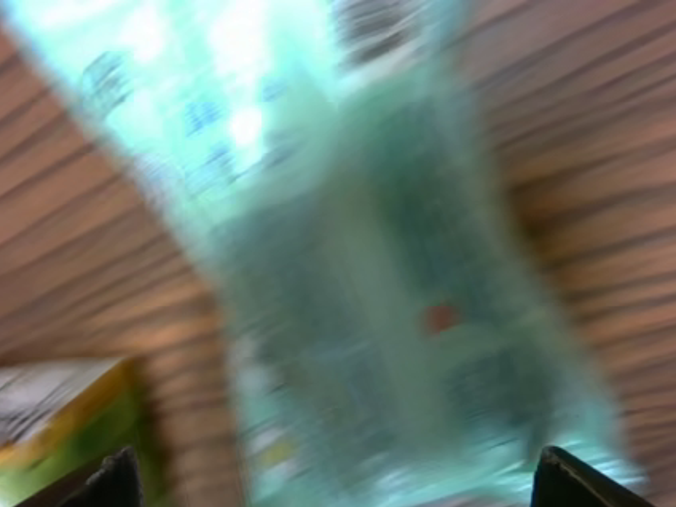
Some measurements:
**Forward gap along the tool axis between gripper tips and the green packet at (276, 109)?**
For the fingertips to be even with the green packet at (276, 109), the arm must advance 4.5 cm.

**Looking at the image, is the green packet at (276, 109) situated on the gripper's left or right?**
The lateral correction needed for the green packet at (276, 109) is to the left.

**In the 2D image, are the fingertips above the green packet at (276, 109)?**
No.

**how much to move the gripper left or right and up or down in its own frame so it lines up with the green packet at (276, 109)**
To line the gripper up with the green packet at (276, 109) in its own frame, it should move 1.2 cm to the left and 5.9 cm up.

